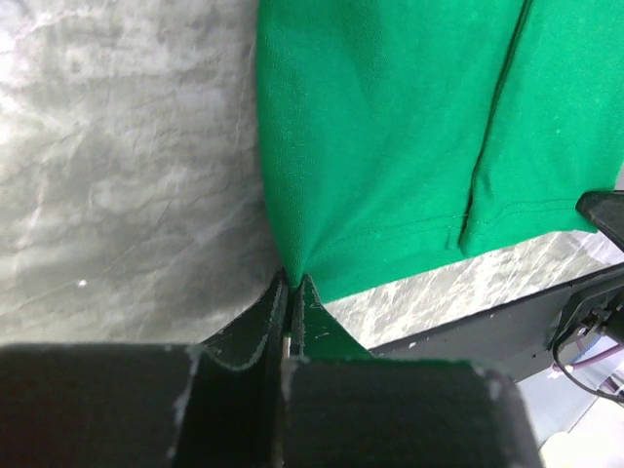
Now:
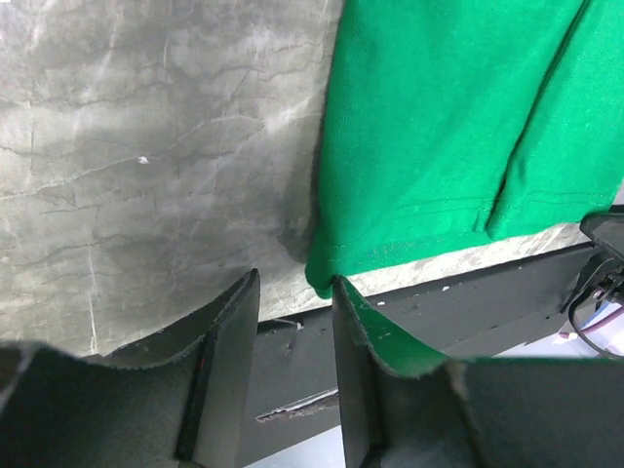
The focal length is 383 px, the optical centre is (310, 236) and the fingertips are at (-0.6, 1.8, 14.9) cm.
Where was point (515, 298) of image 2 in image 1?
[494, 343]
